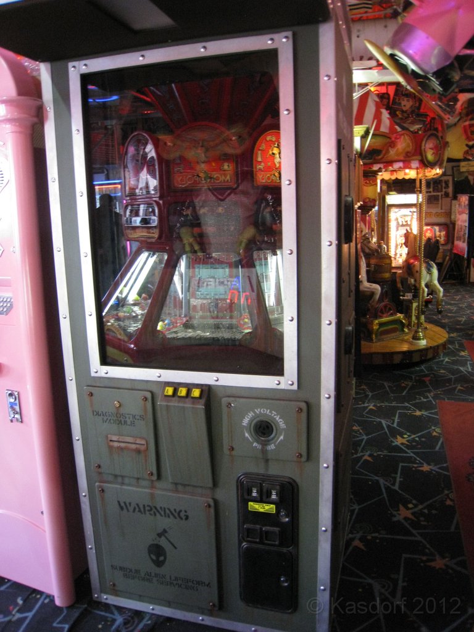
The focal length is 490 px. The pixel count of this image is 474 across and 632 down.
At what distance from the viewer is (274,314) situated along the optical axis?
1.68m

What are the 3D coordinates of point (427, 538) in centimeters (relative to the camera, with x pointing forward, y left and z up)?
(230, -89, -104)

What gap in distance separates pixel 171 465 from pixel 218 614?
1.97 ft

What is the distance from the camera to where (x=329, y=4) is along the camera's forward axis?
1.27 meters

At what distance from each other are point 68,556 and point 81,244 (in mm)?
1212

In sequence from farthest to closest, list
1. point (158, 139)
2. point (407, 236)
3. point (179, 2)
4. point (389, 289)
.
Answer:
point (407, 236), point (389, 289), point (158, 139), point (179, 2)

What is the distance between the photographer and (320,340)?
4.90 feet

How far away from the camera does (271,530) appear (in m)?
1.64

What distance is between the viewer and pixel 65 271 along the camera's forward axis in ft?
5.57

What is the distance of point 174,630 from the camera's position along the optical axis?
5.88ft

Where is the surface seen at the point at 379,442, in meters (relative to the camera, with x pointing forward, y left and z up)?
(3.31, -0.96, -0.85)

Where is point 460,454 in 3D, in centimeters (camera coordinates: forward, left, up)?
(309, -141, -87)

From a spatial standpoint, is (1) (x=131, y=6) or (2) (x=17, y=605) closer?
(1) (x=131, y=6)

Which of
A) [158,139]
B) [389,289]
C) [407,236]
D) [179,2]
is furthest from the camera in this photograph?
[407,236]

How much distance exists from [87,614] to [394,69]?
2948 mm

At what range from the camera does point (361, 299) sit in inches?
214

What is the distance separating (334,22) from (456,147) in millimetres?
10903

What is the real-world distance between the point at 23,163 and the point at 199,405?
1028 millimetres

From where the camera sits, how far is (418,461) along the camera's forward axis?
9.87 ft

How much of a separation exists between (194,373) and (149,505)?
0.55 m

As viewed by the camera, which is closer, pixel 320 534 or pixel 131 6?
pixel 131 6

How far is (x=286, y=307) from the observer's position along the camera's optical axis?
4.93 ft
